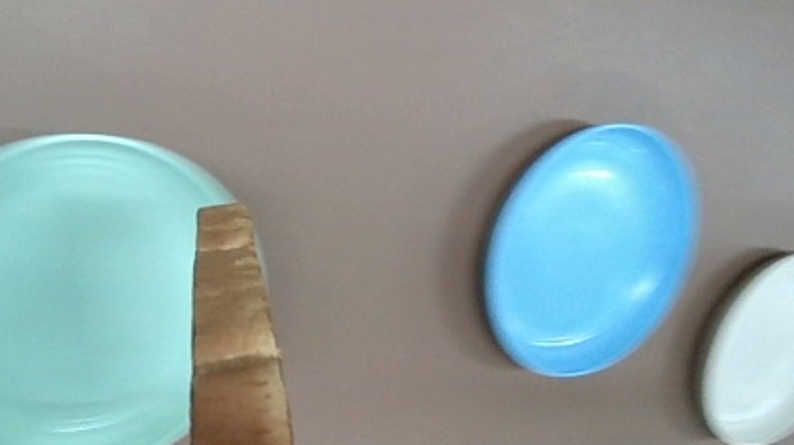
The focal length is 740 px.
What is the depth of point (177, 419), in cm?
46.1
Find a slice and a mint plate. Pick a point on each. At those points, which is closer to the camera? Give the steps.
Slice: pixel (245, 400), depth ≈ 13.2 cm
Mint plate: pixel (27, 303), depth ≈ 41.1 cm
Compare the depths: 13.2 < 41.1
Closer to the camera: slice
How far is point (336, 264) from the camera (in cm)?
49.1
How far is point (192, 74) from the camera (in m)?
0.418
